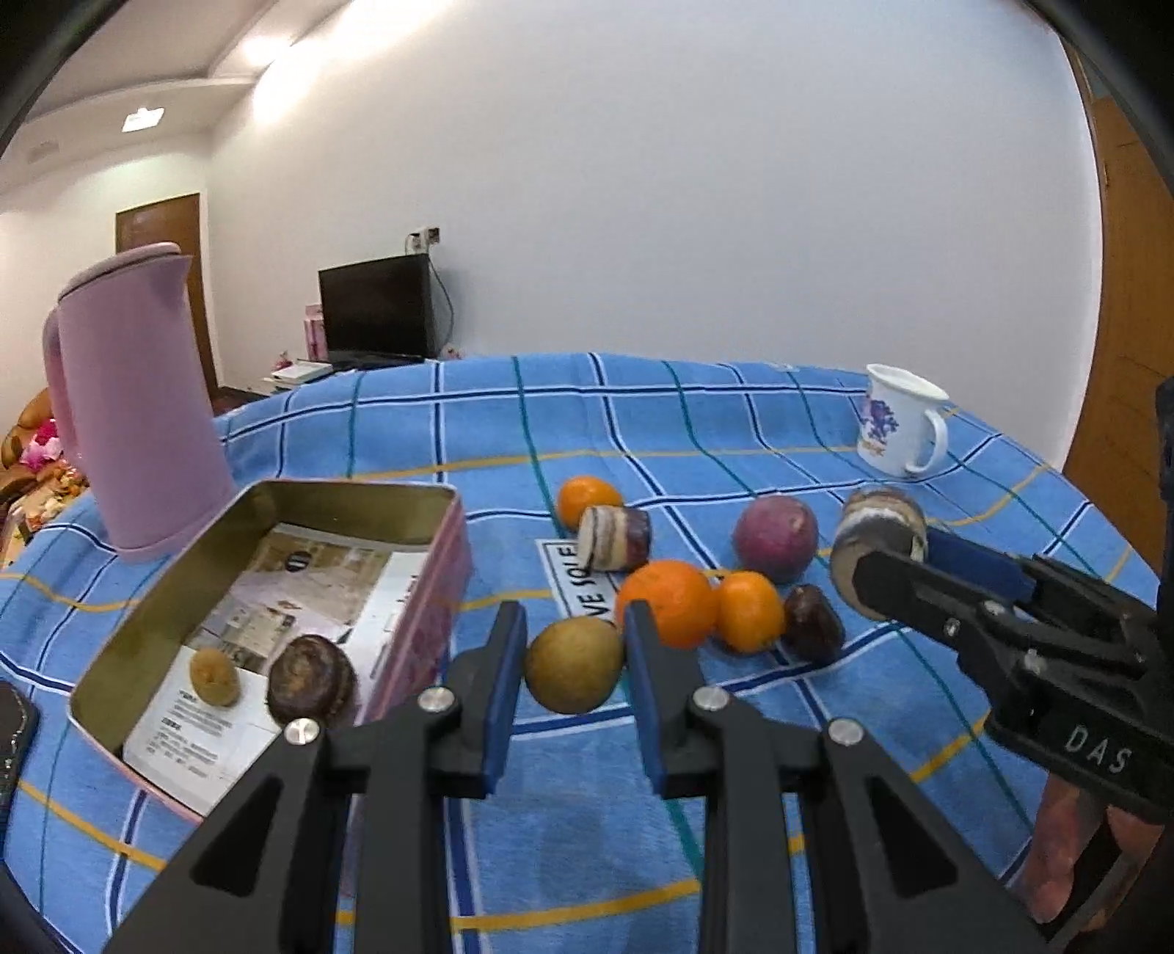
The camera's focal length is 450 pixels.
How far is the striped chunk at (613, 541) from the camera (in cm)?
23.8
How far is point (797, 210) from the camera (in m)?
0.983
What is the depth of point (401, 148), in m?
1.404
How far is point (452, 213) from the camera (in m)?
1.471
